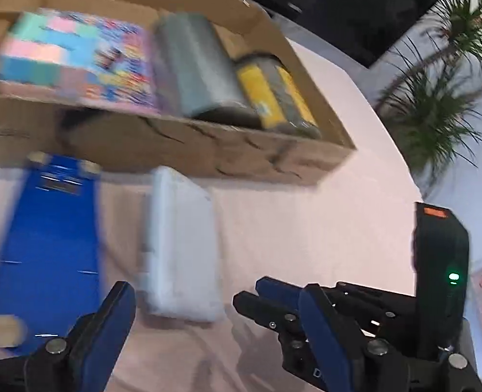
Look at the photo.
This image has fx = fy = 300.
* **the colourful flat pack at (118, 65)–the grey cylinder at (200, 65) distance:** 0.079 meters.
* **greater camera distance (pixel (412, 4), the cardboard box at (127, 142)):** Pixel (412, 4).
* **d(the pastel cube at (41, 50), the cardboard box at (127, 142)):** 0.093 meters.
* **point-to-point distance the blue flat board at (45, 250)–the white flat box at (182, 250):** 0.090 meters.
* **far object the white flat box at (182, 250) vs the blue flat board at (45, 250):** The white flat box.
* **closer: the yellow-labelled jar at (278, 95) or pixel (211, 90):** Pixel (211, 90).
